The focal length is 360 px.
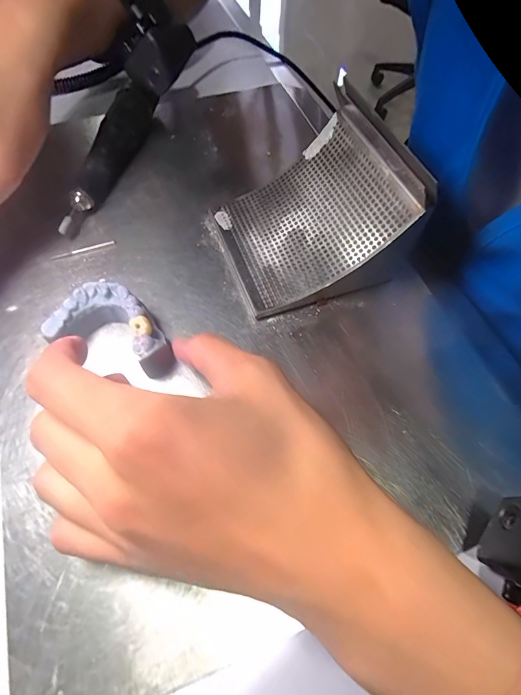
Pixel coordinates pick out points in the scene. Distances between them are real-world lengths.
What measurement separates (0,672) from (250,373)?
157mm

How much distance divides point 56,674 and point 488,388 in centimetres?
26.7

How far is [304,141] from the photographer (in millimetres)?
399

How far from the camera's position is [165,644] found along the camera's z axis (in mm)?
152

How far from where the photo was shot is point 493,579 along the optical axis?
158mm

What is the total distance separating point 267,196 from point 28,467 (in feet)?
0.726

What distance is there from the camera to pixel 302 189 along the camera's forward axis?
247 mm

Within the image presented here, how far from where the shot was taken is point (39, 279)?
237mm

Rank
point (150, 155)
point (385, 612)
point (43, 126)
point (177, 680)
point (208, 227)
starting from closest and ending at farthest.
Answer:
point (385, 612)
point (177, 680)
point (43, 126)
point (208, 227)
point (150, 155)

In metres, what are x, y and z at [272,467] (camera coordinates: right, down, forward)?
(0.004, 0.039, 0.117)

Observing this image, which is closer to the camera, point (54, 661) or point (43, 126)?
point (54, 661)

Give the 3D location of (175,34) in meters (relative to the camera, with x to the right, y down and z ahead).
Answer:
(-0.063, -0.235, 0.273)

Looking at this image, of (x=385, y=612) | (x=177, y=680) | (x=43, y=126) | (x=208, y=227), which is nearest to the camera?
(x=385, y=612)

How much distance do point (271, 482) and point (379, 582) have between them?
0.141ft

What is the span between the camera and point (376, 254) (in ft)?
0.684

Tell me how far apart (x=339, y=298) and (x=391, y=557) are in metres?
0.155

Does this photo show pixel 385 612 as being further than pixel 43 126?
No

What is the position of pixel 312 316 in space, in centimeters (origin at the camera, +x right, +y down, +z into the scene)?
(3.3, -1.9, 22.7)

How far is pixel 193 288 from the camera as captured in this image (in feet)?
0.774

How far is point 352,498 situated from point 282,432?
0.102ft

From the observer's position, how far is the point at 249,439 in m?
0.121

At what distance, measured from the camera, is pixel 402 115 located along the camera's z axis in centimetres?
195.1

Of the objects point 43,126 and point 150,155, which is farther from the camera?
point 150,155
